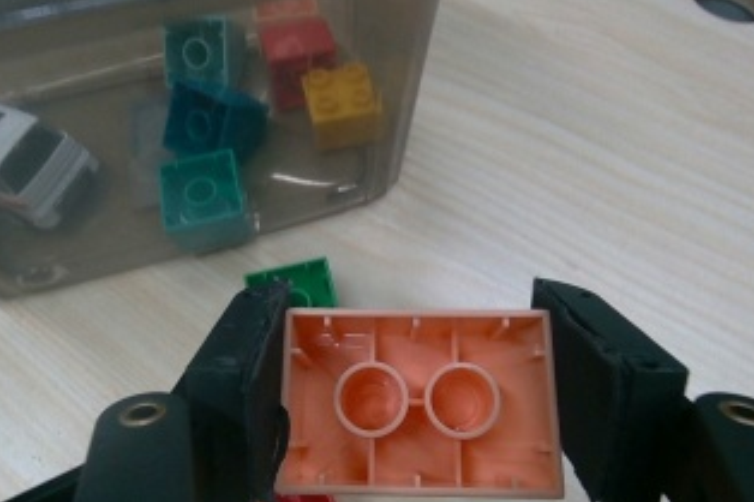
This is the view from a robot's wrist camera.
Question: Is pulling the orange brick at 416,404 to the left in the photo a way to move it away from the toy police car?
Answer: No.

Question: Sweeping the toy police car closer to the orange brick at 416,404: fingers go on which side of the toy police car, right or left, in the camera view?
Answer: Left.

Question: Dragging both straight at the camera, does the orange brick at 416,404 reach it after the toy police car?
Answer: No.

